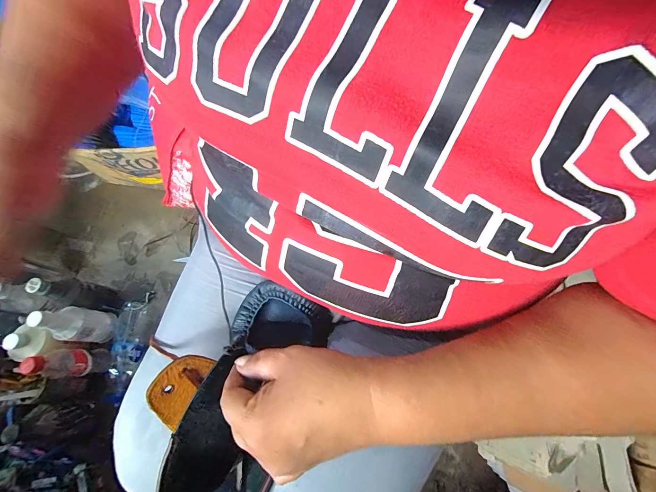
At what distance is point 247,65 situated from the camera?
0.412 ft

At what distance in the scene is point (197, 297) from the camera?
0.989 ft

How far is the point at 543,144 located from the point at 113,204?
0.966m

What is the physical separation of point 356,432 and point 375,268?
10.0 cm

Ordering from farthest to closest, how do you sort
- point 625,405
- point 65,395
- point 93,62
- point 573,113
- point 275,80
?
point 65,395 → point 93,62 → point 625,405 → point 275,80 → point 573,113

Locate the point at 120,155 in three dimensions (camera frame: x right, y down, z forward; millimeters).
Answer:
(-436, -190, 640)

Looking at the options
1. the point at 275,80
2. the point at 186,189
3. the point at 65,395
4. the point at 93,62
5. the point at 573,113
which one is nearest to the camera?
the point at 573,113

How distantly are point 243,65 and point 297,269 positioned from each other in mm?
123

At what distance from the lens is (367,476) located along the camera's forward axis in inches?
9.56

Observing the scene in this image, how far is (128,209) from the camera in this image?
82.4 centimetres

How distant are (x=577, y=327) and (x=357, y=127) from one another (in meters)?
0.174

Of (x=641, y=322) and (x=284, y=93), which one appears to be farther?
(x=641, y=322)

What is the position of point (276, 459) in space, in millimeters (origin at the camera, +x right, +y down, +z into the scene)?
(-31, 130, 186)

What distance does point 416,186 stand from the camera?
0.124 meters

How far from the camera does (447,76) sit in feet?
0.355

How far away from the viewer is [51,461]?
0.578 m

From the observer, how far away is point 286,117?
131mm

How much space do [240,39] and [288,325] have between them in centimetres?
23.3

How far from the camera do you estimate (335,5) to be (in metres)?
0.118

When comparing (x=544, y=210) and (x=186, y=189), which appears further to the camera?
(x=186, y=189)

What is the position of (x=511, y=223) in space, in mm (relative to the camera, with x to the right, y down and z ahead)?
(71, -9, 119)

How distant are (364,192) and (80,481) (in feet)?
2.631

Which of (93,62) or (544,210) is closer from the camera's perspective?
(544,210)
